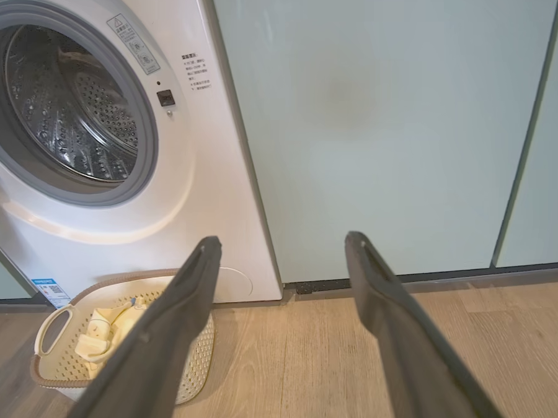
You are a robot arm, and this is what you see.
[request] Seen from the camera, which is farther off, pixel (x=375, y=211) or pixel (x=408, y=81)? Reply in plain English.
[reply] The more distant is pixel (x=375, y=211).
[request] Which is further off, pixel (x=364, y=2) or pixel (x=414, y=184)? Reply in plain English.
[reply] Pixel (x=414, y=184) lies farther out.
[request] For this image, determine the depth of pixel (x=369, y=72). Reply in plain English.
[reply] About 38.1 cm.
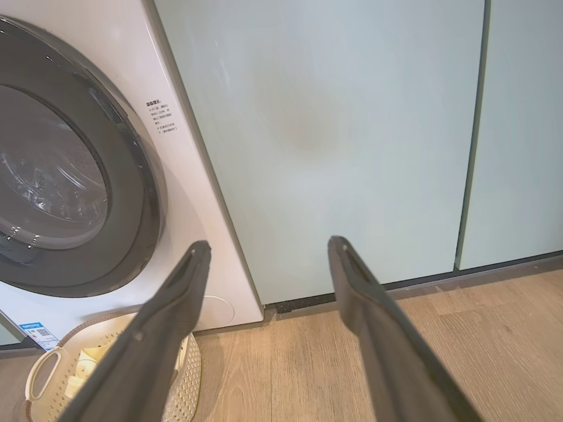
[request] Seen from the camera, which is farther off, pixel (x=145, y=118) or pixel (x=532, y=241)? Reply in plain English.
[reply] The more distant is pixel (x=532, y=241).
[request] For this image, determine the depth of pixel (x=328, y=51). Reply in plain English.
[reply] About 36.6 cm.
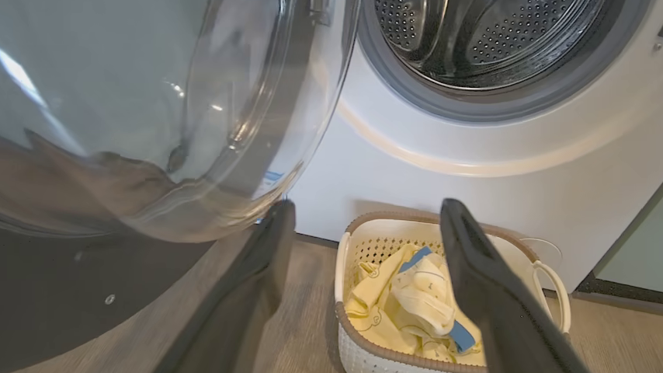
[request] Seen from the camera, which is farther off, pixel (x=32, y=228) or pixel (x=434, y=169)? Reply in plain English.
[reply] The more distant is pixel (x=434, y=169).
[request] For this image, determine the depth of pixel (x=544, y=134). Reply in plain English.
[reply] About 47.3 cm.
